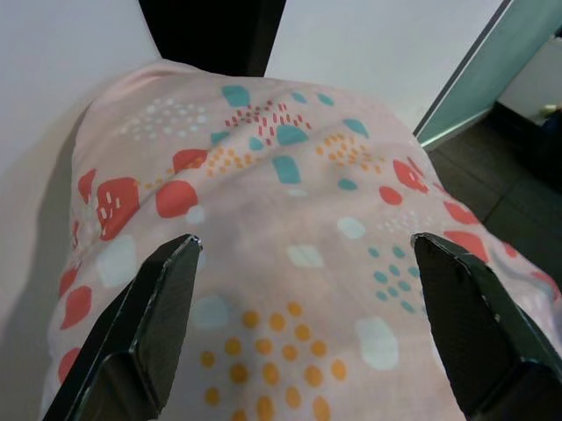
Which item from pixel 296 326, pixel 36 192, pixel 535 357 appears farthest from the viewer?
pixel 36 192

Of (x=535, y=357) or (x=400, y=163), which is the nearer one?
(x=535, y=357)

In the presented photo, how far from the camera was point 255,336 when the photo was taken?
0.509 feet

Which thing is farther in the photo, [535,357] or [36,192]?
[36,192]

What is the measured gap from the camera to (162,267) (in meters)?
0.085

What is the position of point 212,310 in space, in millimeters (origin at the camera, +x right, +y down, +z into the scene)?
(-32, 46, 162)

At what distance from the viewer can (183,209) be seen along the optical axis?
20.3 cm

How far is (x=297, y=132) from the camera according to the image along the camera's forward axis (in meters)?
0.281

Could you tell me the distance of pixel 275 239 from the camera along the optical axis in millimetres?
188

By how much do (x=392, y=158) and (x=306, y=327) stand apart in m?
0.192

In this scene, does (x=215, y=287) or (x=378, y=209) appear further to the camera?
(x=378, y=209)

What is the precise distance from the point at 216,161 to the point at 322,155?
78mm

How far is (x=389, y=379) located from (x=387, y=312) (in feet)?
0.102

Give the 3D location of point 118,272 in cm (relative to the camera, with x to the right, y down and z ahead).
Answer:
(-8.4, 3.2, 18.0)

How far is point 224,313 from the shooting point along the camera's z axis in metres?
0.161

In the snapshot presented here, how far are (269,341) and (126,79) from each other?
270 millimetres

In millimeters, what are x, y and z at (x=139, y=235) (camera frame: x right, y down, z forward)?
(-78, 15, 193)

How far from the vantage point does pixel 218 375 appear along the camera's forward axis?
0.146 meters

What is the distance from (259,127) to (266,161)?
40mm

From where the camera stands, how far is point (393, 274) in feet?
0.632

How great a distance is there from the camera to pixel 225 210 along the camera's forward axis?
0.202 meters

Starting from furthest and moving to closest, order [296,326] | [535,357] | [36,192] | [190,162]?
1. [36,192]
2. [190,162]
3. [296,326]
4. [535,357]

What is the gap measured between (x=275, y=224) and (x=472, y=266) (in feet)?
0.398
